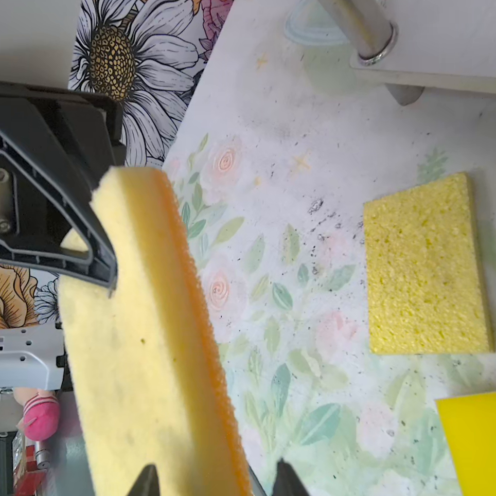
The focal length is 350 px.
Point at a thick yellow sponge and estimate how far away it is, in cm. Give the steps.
Position in the image: (428, 316)
Edge pixels: (410, 189), (432, 353)
Size in pixels = sqrt((432 - 410)^2 + (353 - 189)^2) = 165 px
True size ≈ 11.8 cm
Depth = focal length * true size / size in pixels = 350 * 11.8 / 165 = 25.0 cm
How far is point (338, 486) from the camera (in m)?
0.29
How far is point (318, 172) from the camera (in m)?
0.36
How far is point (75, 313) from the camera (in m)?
0.14
